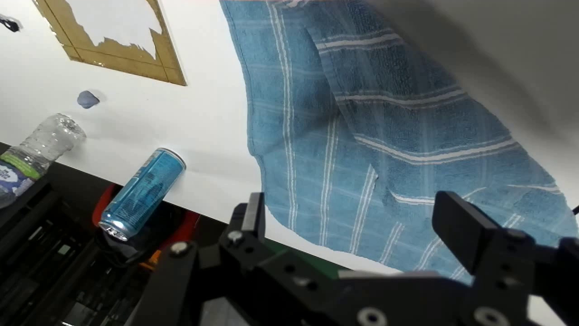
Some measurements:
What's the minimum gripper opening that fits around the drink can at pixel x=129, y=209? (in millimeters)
63 mm
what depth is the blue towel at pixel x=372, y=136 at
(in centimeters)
33.2 cm
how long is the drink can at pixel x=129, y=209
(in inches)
6.7 in
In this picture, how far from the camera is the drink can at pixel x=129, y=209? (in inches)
19.8 in
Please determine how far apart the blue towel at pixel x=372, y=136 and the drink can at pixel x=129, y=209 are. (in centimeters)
40.1 cm
